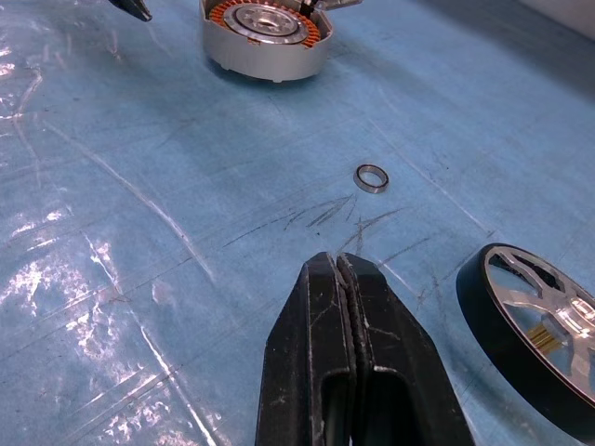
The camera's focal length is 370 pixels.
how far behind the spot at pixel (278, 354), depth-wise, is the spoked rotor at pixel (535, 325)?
3.7 in.

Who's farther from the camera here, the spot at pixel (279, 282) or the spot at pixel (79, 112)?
The spot at pixel (79, 112).

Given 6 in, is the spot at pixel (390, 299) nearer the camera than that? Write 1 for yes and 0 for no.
1

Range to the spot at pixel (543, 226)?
8.4 in.

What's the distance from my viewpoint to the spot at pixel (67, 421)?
4.5 in.

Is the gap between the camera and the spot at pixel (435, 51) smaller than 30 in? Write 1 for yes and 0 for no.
1

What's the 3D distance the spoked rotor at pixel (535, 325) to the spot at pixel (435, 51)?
11.5 in.

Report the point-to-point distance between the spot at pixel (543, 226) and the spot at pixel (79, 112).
10.7 in.

